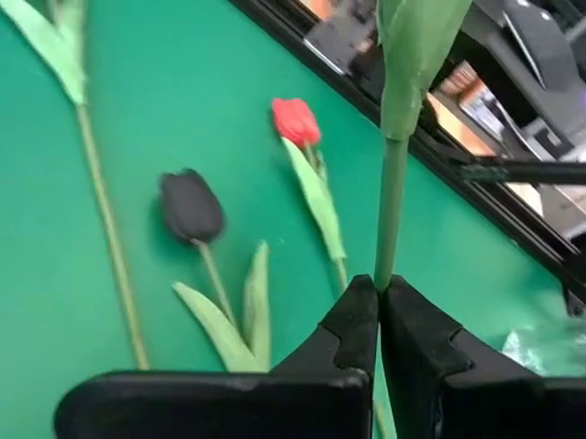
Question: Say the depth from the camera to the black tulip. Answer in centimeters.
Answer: 22.6 cm.

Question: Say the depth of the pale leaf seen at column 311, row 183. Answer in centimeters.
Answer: 31.0 cm.

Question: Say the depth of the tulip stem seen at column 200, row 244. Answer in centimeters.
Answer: 22.7 cm.

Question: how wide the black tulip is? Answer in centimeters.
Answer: 3.1 cm.

